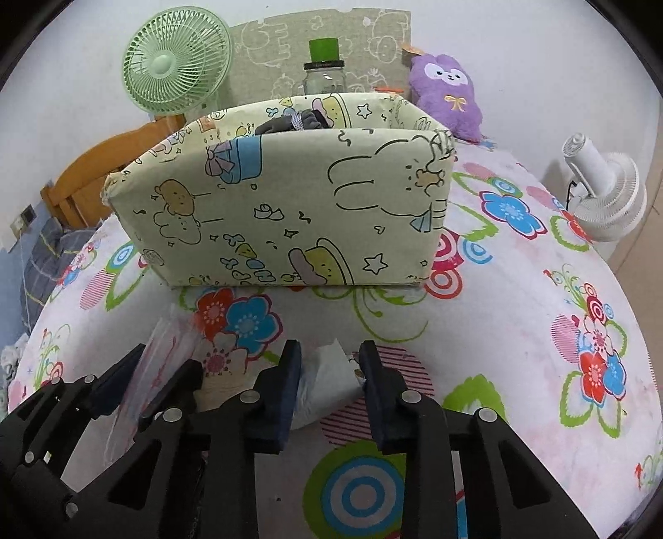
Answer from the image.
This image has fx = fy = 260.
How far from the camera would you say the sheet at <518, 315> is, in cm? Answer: 13.4
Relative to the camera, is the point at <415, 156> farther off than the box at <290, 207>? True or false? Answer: false
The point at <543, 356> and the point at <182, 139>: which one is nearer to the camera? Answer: point at <543, 356>
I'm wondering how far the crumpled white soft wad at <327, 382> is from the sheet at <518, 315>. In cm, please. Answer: 13.1
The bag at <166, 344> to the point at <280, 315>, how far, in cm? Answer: 7.2
